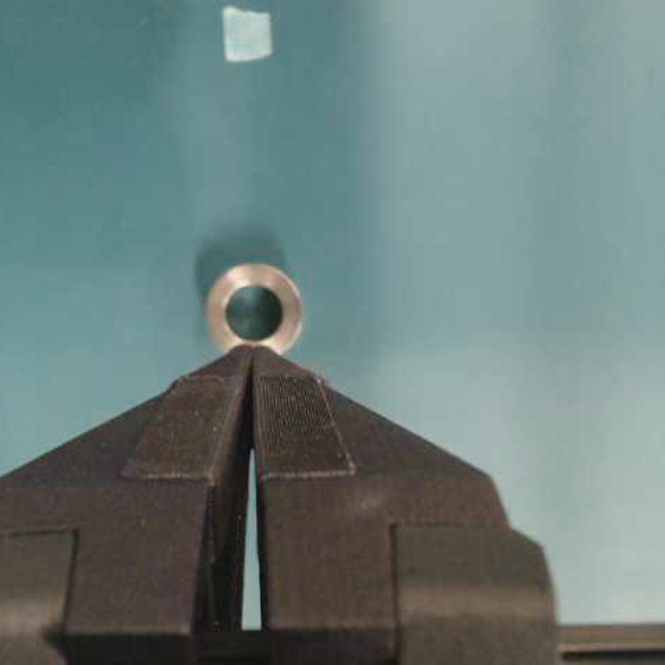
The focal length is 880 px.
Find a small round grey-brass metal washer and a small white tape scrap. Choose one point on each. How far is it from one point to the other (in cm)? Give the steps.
Small round grey-brass metal washer: pixel (265, 276), depth ≈ 22.1 cm
Small white tape scrap: pixel (245, 28), depth ≈ 22.5 cm
Gap in the image plane ≈ 6.4 cm
Depth gap = 22.5 - 22.1 = 0.4 cm
Straight-line distance = sqrt(gap in the image plane^2 + depth gap^2) = sqrt(6.4^2 + 0.4^2) = 6.4 cm
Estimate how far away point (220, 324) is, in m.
0.221
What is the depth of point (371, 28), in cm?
22.5
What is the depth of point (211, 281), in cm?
22.9
